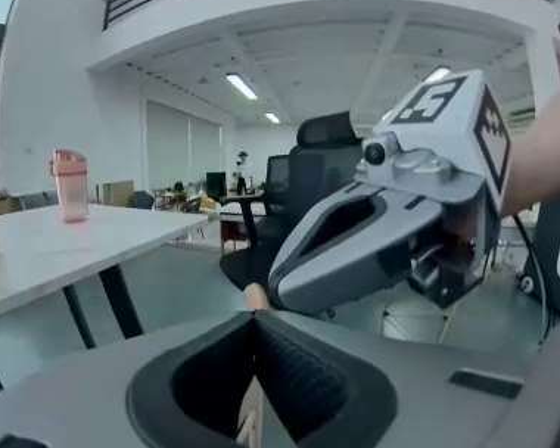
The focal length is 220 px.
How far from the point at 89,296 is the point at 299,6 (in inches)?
122.07

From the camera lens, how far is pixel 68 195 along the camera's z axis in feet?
1.30

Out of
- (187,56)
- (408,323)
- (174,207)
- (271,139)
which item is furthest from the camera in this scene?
(271,139)

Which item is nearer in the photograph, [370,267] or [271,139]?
[370,267]

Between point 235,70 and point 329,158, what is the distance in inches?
127.13

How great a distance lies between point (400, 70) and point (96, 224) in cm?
444.9

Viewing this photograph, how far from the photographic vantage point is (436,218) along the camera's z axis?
0.333ft

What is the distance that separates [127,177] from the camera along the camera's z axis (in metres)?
3.06

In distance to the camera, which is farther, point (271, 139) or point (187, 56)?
point (271, 139)

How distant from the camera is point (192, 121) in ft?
15.52

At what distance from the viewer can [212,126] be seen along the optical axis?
5611mm

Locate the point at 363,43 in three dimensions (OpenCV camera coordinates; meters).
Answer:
(1.230, -2.449, 2.446)

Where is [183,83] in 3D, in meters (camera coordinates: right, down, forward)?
(-1.870, -2.815, 3.624)

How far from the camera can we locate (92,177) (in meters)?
2.40

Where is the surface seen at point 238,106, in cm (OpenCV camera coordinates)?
(-99.3, -291.0, 495.2)

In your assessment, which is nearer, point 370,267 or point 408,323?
point 370,267

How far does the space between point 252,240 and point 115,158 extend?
9.923ft

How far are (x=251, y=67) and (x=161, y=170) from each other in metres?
2.59

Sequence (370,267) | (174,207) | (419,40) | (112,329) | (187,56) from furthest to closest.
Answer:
(174,207) > (187,56) > (419,40) > (112,329) > (370,267)

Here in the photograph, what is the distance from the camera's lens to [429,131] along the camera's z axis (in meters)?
0.12

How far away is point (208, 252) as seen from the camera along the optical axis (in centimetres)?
259.4

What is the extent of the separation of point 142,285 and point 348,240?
205.3 cm

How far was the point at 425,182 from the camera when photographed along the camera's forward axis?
119 mm
